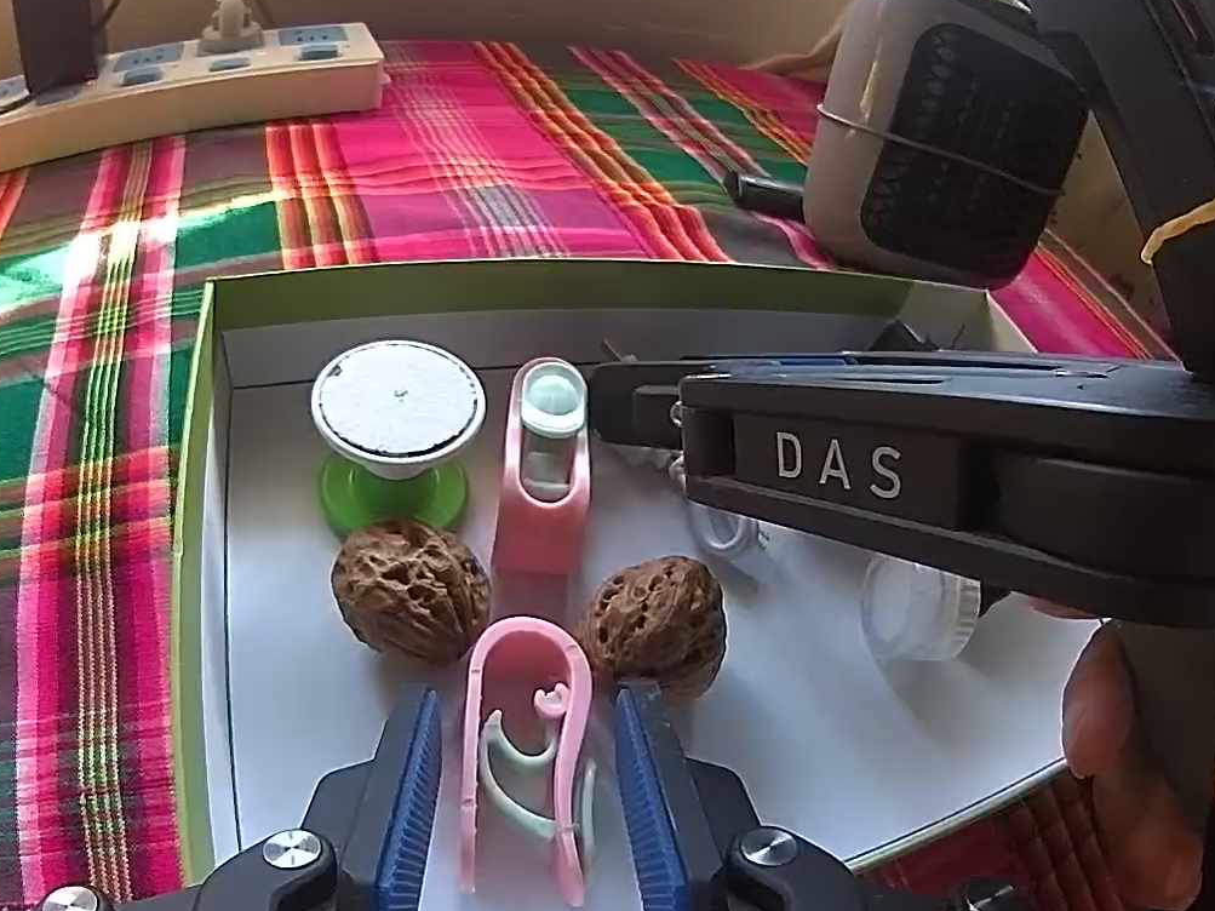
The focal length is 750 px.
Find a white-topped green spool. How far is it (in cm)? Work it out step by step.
Pixel: (399, 417)
Edge pixels: (323, 440), (478, 429)
Size in the image = sqrt((478 - 323)^2 + (440 - 429)^2) = 155 px
Physical size: about 2.9 cm
Depth = focal length * physical size / size in the image = 750 * 2.9 / 155 = 14.0 cm
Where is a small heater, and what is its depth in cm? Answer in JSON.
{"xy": [935, 152], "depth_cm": 22.3}
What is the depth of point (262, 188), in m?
0.248
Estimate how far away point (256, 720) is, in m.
0.130
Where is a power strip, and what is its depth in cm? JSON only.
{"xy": [124, 91], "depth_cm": 25.4}
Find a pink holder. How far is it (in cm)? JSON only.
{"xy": [544, 468], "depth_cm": 15.5}
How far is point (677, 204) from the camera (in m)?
0.284
